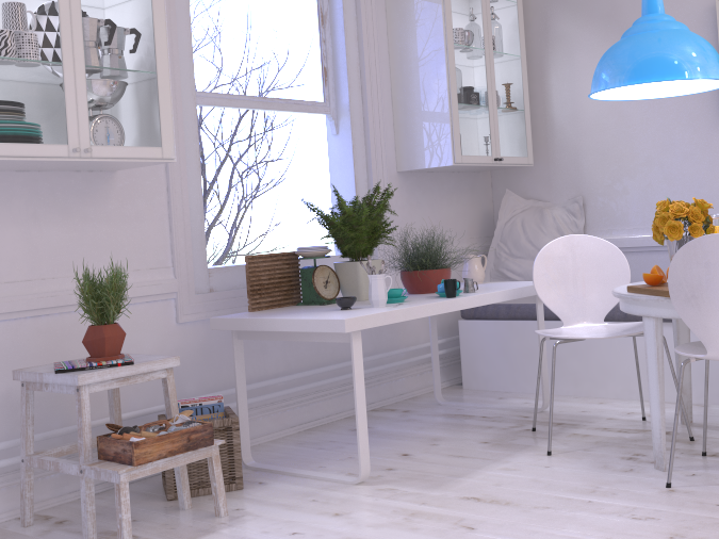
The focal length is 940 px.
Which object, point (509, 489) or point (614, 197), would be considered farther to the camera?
point (614, 197)

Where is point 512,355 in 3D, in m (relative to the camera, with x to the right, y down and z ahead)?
(0.82, 0.46, 5.05)

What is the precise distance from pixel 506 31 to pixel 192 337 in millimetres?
2599

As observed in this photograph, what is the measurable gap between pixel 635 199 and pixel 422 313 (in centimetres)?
214

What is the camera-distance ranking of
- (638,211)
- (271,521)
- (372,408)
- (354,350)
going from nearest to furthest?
(271,521), (354,350), (372,408), (638,211)

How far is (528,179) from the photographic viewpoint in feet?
18.9

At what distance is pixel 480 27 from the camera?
17.0 feet

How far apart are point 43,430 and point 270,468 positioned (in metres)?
0.86

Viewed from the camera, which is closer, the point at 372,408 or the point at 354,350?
the point at 354,350

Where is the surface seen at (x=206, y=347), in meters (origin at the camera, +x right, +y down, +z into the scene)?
(-0.67, 0.34, 4.21)

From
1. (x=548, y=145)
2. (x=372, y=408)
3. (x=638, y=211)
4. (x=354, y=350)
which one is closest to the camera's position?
(x=354, y=350)

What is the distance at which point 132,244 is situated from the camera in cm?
393

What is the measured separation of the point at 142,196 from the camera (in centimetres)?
397

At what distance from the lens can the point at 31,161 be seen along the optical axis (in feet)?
10.6

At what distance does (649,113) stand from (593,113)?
0.35m

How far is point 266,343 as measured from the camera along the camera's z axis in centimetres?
447

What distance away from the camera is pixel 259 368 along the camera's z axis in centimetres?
444

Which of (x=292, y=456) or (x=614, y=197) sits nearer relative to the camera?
(x=292, y=456)

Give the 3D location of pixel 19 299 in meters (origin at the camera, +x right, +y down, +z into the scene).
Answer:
(-1.23, 0.11, 3.55)

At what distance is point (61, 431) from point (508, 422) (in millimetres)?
1929

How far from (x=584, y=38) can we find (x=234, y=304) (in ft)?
8.68

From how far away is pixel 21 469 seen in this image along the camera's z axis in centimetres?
335

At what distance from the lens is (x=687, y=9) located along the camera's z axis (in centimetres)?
499
